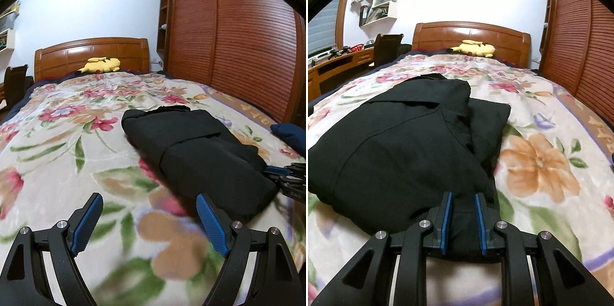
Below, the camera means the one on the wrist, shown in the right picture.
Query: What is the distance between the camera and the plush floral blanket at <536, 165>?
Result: 204 mm
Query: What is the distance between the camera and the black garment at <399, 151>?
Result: 127 mm
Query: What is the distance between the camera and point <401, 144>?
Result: 131 mm
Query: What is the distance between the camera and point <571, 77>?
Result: 668 mm
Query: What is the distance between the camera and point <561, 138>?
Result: 276 mm
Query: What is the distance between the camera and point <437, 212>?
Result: 87 mm
